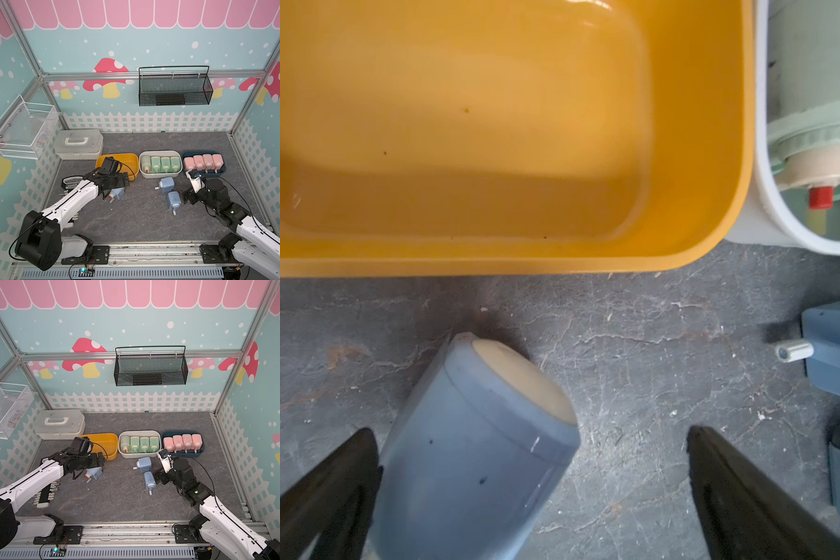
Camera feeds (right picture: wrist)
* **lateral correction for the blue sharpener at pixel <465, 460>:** Left
